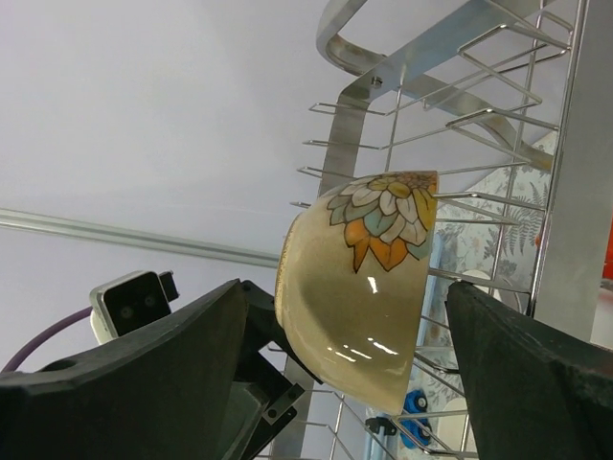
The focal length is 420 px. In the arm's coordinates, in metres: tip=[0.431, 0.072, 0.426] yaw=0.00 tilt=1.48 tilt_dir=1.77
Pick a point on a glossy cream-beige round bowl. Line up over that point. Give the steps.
Glossy cream-beige round bowl: at (353, 263)
Going straight down, the gripper lands at: (345, 285)
Error right in the image ≈ 0.008 m
Error up in the image ≈ 0.006 m
Image right, in the arm's axes = (cos(yaw), sin(yaw)) = (cos(0.00), sin(0.00)) = (1.000, 0.000)
Image up, in the arm's axes = (-sin(yaw), cos(yaw)) = (0.000, 1.000)
Move = error right × image right + error up × image up = 0.008 × (1.000, 0.000) + 0.006 × (0.000, 1.000) = (0.008, 0.006) m
New position = tip + move = (0.431, 0.072) + (0.008, 0.006) = (0.439, 0.078) m
Length of the move = √(0.008² + 0.006²) = 0.010 m
Already lined up (within 0.02 m)? 0.010 < 0.02, so yes
